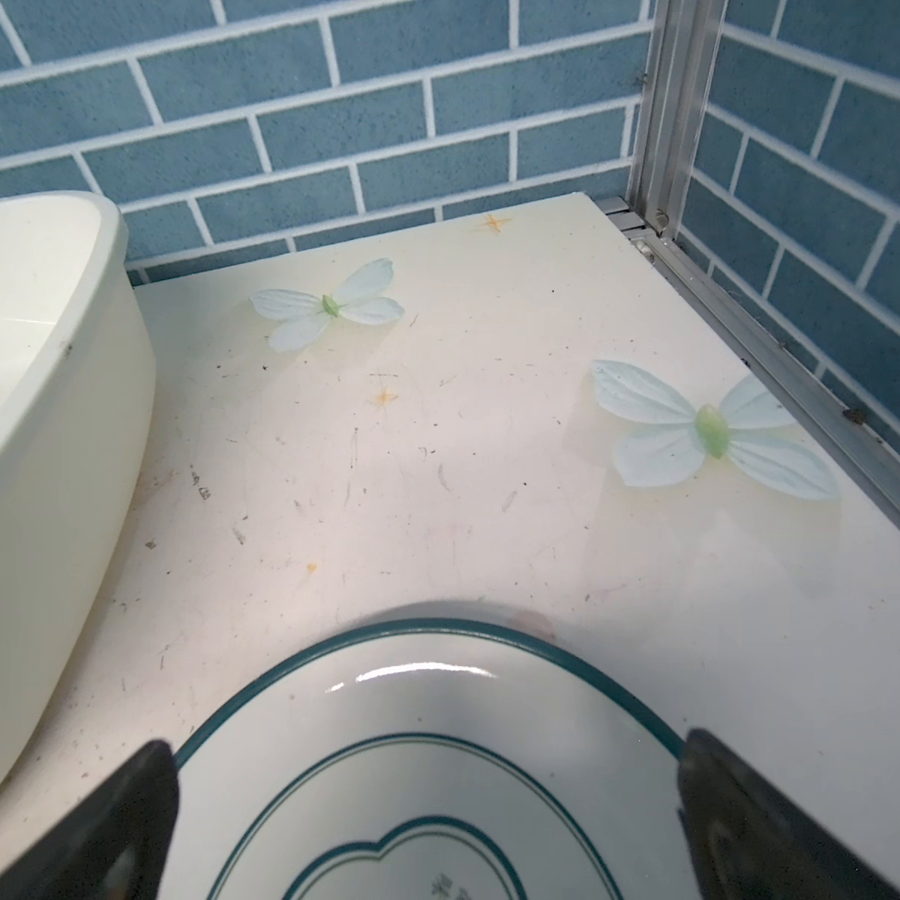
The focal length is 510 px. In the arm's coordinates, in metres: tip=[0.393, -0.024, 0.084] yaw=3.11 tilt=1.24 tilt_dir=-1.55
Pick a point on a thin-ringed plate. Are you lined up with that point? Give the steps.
Thin-ringed plate: pixel (388, 702)
Going straight down, the gripper lands at: (448, 843)
Error right in the picture ≈ -0.017 m
Error up in the picture ≈ 0.035 m
Picture right, in the arm's axes = (cos(yaw), sin(yaw)) = (cos(3.11), sin(3.11)) = (-1.000, 0.032)
Picture up, in the arm's axes = (-sin(yaw), cos(yaw)) = (-0.032, -1.000)
Move = error right · picture right + error up · picture up = -0.017 · (-1.000, 0.032) + 0.035 · (-0.032, -1.000) = (0.016, -0.036) m
Target = tip + move = (0.393, -0.024) + (0.016, -0.036) = (0.409, -0.060) m
Distance to move = √(0.016² + (-0.036)²) = 0.039 m
Lined up (within 0.02 m)? 0.039 ≥ 0.02, so no
